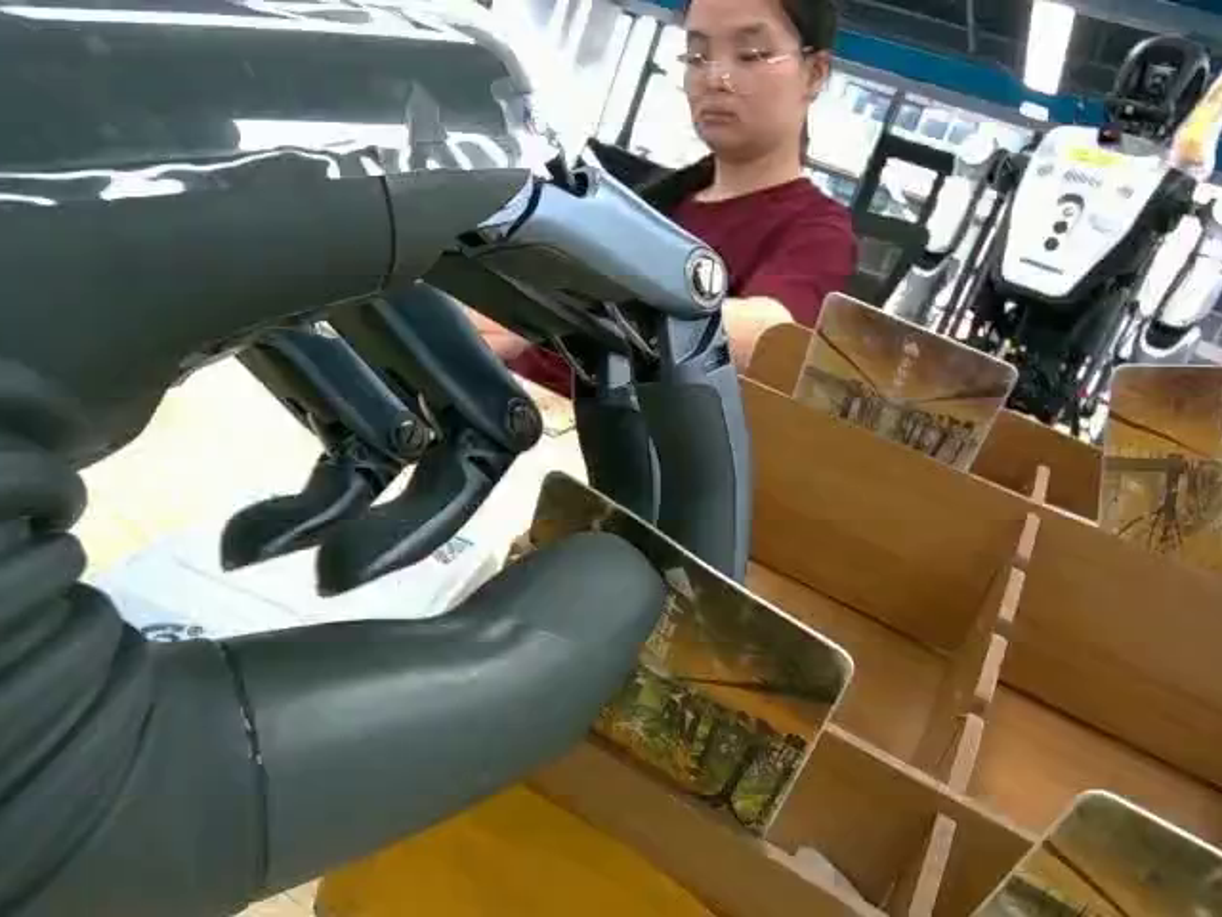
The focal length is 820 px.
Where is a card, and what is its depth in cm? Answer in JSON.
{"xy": [890, 377], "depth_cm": 21.9}
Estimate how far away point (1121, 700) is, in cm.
21.1
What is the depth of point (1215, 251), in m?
1.60
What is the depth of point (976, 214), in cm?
186.4
